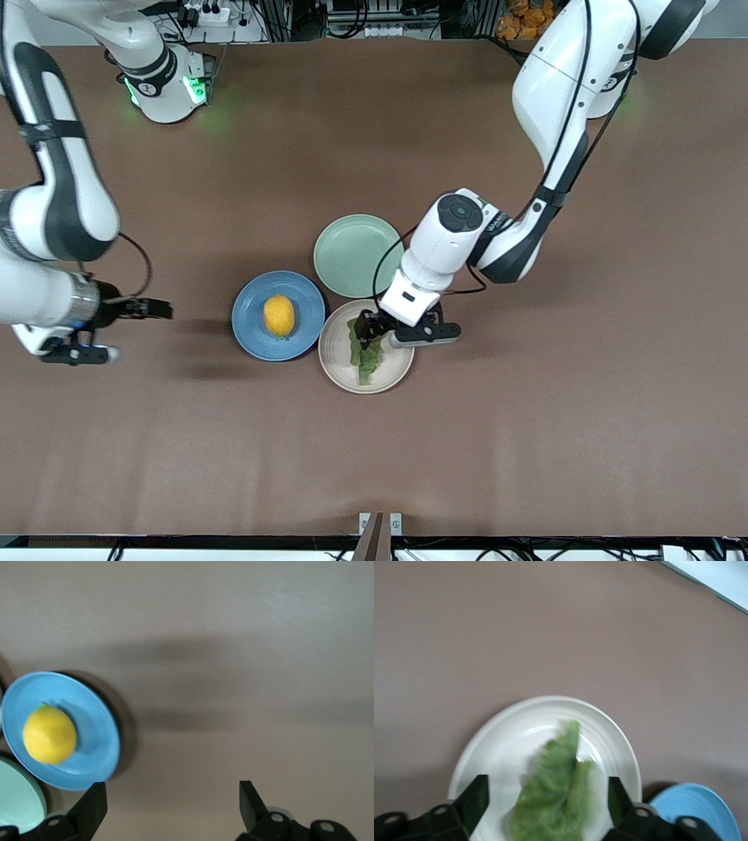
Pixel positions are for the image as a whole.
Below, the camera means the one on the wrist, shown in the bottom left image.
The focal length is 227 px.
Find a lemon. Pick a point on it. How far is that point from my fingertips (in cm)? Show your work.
Where the fingertips would meet: at (173, 784), depth ≈ 16.4 cm
Lemon: at (50, 734), depth ≈ 31.0 cm
Ahead = object depth − fingertip depth = 31.0 − 16.4 = 14.6 cm
Right of the fingertips ≈ -18.1 cm
Down from the fingertips ≈ -1.5 cm
Total distance = √(ahead² + right² + down²) = √(14.6² + (-18.1)² + (-1.5)²) = 23.3 cm
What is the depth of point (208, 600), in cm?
27.3
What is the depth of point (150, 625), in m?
0.295
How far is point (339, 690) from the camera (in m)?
0.277
